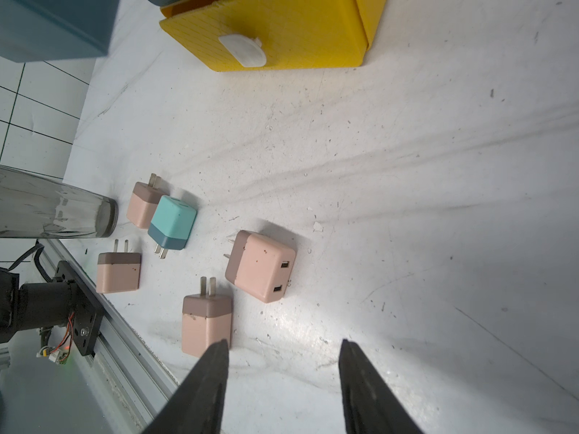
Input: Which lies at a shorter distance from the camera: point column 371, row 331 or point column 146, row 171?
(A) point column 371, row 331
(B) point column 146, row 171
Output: (A)
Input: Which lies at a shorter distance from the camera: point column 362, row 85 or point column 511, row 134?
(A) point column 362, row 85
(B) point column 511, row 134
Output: (B)
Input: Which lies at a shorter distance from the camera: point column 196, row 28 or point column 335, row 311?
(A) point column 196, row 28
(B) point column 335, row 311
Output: (B)
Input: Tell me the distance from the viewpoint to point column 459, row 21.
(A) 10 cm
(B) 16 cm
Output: (B)
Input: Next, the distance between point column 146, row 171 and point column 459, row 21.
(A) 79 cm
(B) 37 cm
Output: (B)
